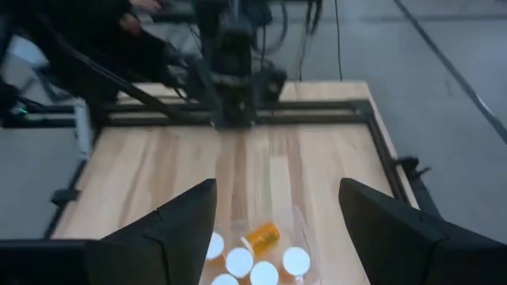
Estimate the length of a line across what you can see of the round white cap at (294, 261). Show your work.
Physical span ≈ 4.3 cm
Opposite edges: (283, 261), (310, 261)
Apparent span = 310 - 283 = 27 px
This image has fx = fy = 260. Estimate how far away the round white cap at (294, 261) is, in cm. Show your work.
Depth = focal length × physical span / apparent span = 260 × 4.3 / 27 = 41.4 cm
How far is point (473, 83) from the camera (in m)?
2.089
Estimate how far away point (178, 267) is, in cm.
6.8
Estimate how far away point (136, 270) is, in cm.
4.9
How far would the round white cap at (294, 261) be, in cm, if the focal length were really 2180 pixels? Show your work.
Depth = focal length × physical span / apparent span = 2180 × 4.3 / 27 = 347.2 cm
